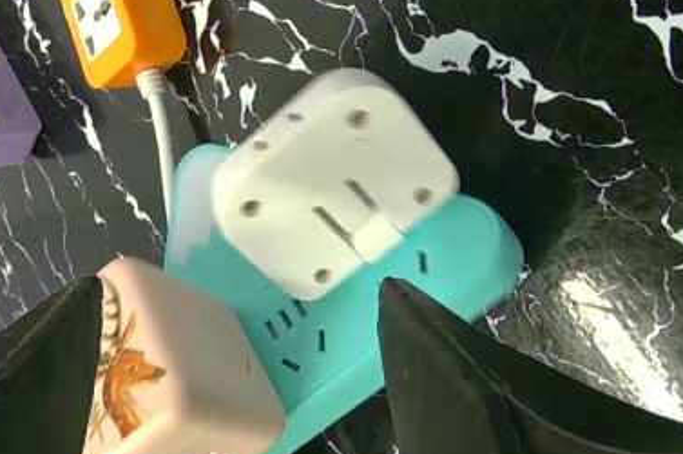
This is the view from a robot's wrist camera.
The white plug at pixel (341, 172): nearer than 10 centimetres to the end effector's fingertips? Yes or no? Yes.
